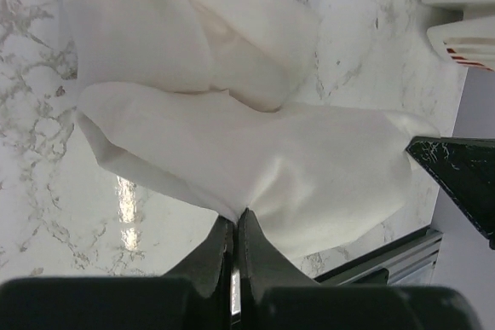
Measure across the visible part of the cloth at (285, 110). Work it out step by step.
Real size ≈ 27.6 cm
Edge pixels: (63, 4), (411, 171)
Apparent size = √((411 − 63)² + (171 − 4)²) = 386 px
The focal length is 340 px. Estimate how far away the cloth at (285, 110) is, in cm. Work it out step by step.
Distance = focal length × real size / apparent size = 340 × 27.6 / 386 = 24.3 cm
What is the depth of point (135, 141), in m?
0.182
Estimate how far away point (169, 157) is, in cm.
16.7
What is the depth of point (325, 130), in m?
0.208
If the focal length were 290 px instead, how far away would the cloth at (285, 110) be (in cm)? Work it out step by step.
Distance = focal length × real size / apparent size = 290 × 27.6 / 386 = 20.7 cm
